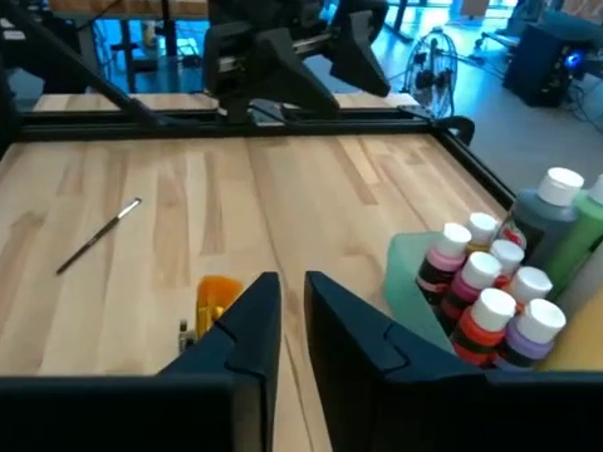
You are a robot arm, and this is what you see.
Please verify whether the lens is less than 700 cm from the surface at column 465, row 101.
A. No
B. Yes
B
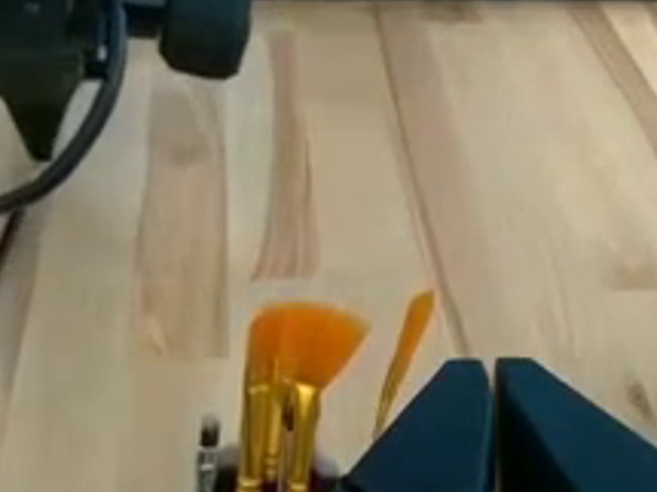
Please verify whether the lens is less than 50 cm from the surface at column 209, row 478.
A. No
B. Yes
B
